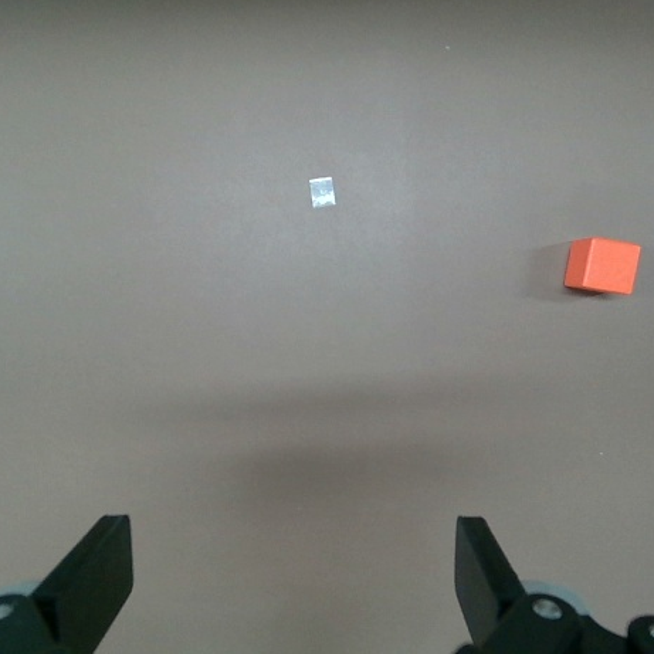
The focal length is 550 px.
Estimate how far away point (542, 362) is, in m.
0.589
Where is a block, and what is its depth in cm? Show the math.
Position in the image: (602, 264)
Opposite edges: (597, 291), (607, 238)
Apparent size = √((607 - 597)² + (291 - 238)²) = 54 px
Physical size ≈ 5.3 cm
Depth = focal length × physical size / apparent size = 550 × 5.3 / 54 = 54.0 cm
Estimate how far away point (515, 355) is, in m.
0.589
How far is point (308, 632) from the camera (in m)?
0.620
